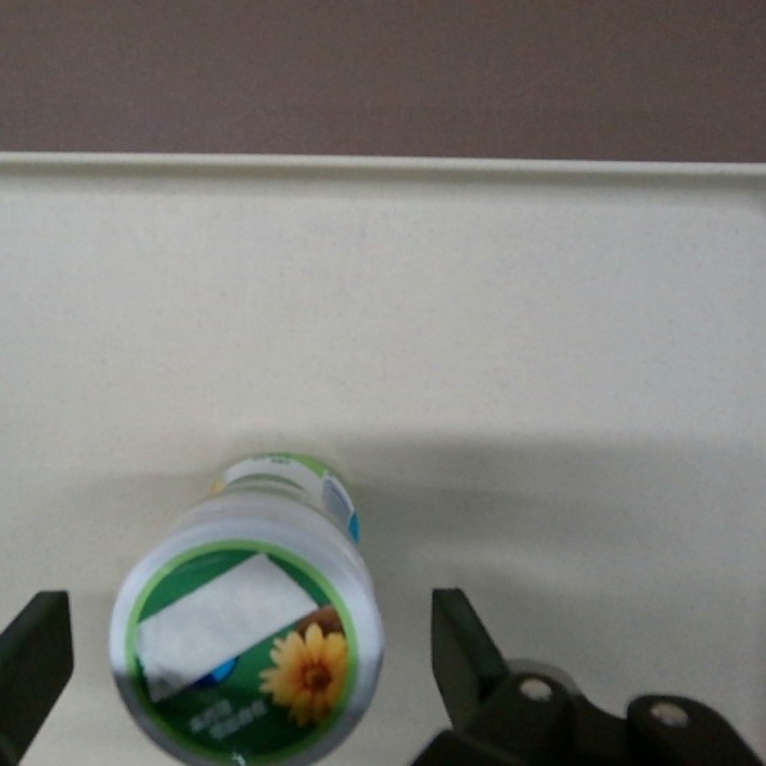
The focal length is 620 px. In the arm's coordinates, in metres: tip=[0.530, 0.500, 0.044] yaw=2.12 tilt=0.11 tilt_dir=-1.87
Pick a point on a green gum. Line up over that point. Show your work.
Green gum: pixel (249, 637)
Going straight down, the gripper lands at: (254, 595)
Error right in the picture ~ 0.004 m
Error up in the picture ~ 0.007 m, ignoring height (the point only appears below the landing spot because of the viewpoint)
Picture right, in the arm's axes = (cos(yaw), sin(yaw)) = (cos(2.12), sin(2.12)) = (-0.522, 0.853)
Picture up, in the arm's axes = (-sin(yaw), cos(yaw)) = (-0.853, -0.522)
Move = error right * picture right + error up * picture up = 0.004 * (-0.522, 0.853) + 0.007 * (-0.853, -0.522) = (-0.008, 0.000) m
Target = tip + move = (0.530, 0.500) + (-0.008, 0.000) = (0.522, 0.500) m
Length of the move = sqrt((-0.008)**2 + 0.000**2) = 0.008 m
Lined up before the move (within 0.02 m)? 0.008 < 0.02, so yes
